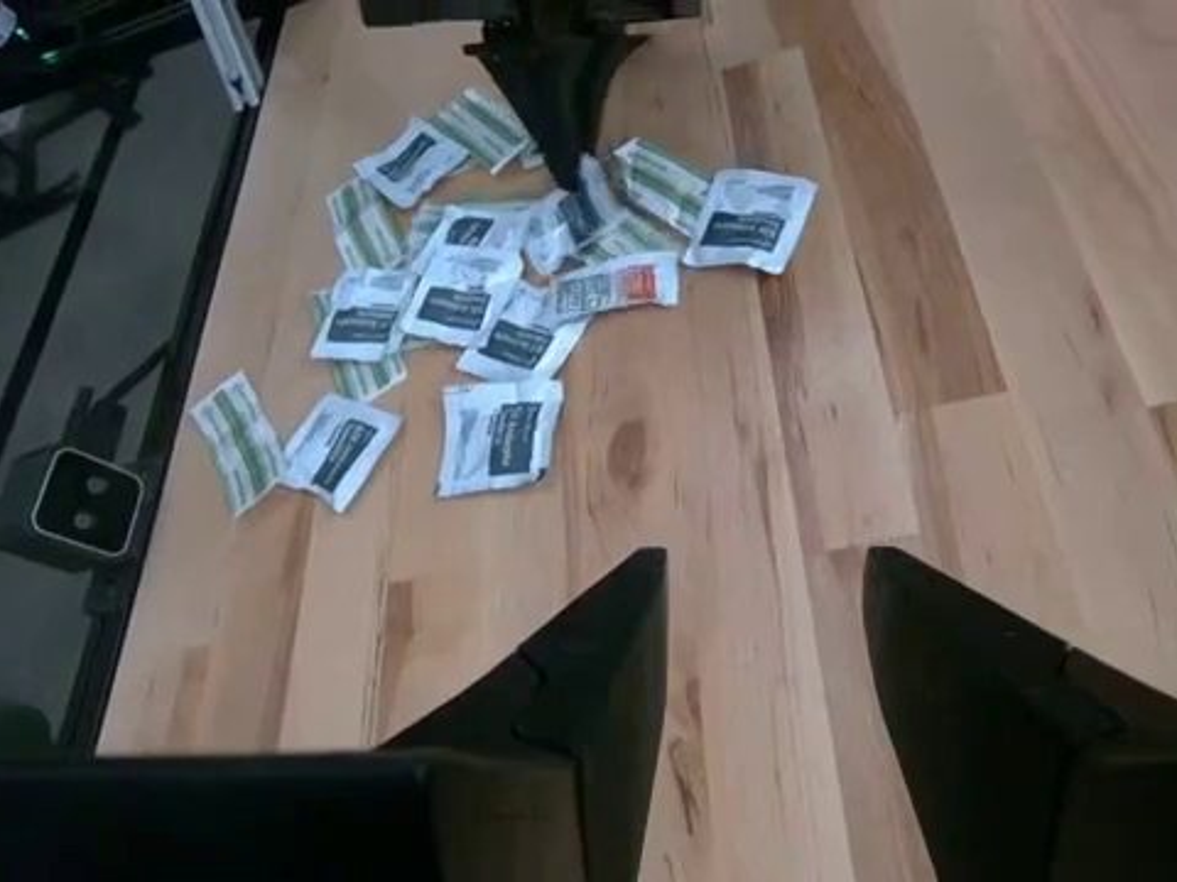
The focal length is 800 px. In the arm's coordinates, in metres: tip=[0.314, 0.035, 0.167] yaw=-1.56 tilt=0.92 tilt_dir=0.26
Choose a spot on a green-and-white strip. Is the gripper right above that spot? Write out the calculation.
Green-and-white strip: at (231, 420)
Going straight down, the gripper lands at: (902, 756)
Error right in the picture ≈ -0.314 m
Error up in the picture ≈ 0.169 m
Picture right, in the arm's axes = (cos(yaw), sin(yaw)) = (cos(-1.56), sin(-1.56)) = (0.011, -1.000)
Picture up, in the arm's axes = (-sin(yaw), cos(yaw)) = (1.000, 0.011)
Move = error right × picture right + error up × picture up = -0.314 × (0.011, -1.000) + 0.169 × (1.000, 0.011) = (0.166, 0.316) m
Target = tip + move = (0.314, 0.035) + (0.166, 0.316) = (0.480, 0.351) m
Distance to move = √(0.166² + 0.316²) = 0.357 m
Lined up (within 0.02 m)? 0.357 ≥ 0.02, so no
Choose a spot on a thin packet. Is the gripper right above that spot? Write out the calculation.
Thin packet: at (346, 432)
Going straight down, the gripper lands at: (902, 756)
Error right in the picture ≈ -0.240 m
Error up in the picture ≈ 0.152 m
Picture right, in the arm's axes = (cos(yaw), sin(yaw)) = (cos(-1.56), sin(-1.56)) = (0.011, -1.000)
Picture up, in the arm's axes = (-sin(yaw), cos(yaw)) = (1.000, 0.011)
Move = error right × picture right + error up × picture up = -0.240 × (0.011, -1.000) + 0.152 × (1.000, 0.011) = (0.149, 0.242) m
Target = tip + move = (0.314, 0.035) + (0.149, 0.242) = (0.463, 0.277) m
Distance to move = √(0.149² + 0.242²) = 0.284 m
Lined up (within 0.02 m)? 0.284 ≥ 0.02, so no
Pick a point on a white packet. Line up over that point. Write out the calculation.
White packet: at (503, 415)
Going straight down, the gripper lands at: (902, 756)
Error right in the picture ≈ -0.157 m
Error up in the picture ≈ 0.149 m
Picture right, in the arm's axes = (cos(yaw), sin(yaw)) = (cos(-1.56), sin(-1.56)) = (0.011, -1.000)
Picture up, in the arm's axes = (-sin(yaw), cos(yaw)) = (1.000, 0.011)
Move = error right × picture right + error up × picture up = -0.157 × (0.011, -1.000) + 0.149 × (1.000, 0.011) = (0.147, 0.159) m
Target = tip + move = (0.314, 0.035) + (0.147, 0.159) = (0.461, 0.194) m
Distance to move = √(0.147² + 0.159²) = 0.217 m
Lined up already (within 0.02 m)? 0.217 ≥ 0.02, so no
